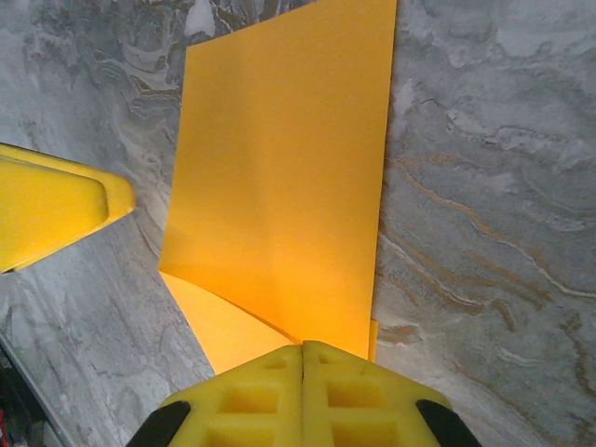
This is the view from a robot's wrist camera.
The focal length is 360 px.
[request] How far away from the viewer does the surface at [426, 189] sit (cm)? Answer in a sentence.
[reply] Along the camera's viewing axis, the surface at [426, 189] is 10.4 cm out.
[request] Report the depth value at the surface at [38, 395]. Measure in cm. Answer in a sentence.
[reply] The surface at [38, 395] has a depth from the camera of 32.1 cm.
[request] Please tell me whether the surface at [266, 331] or the surface at [435, 154] is farther from the camera. Answer in a sentence.
[reply] Ranking the surface at [266, 331] and the surface at [435, 154] by depth, the farther comes out as the surface at [266, 331].
[request] What depth does the camera see the surface at [519, 162] at (cm)? Answer in a sentence.
[reply] The surface at [519, 162] has a depth from the camera of 9.0 cm.
[request] How far into the scene is the surface at [454, 191], counting from the camera (cm)? Answer in a sentence.
[reply] In camera coordinates, the surface at [454, 191] has a depth of 9.9 cm.
